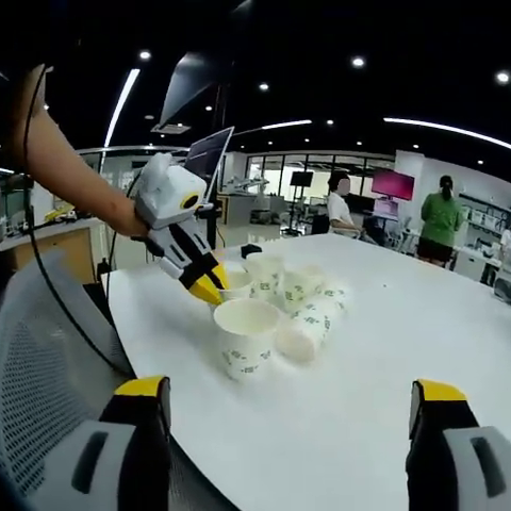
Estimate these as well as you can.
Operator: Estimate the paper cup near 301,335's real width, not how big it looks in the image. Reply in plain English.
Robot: Around 2.1 inches across.
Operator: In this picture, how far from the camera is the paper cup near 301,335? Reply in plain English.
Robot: Around 10.7 inches.
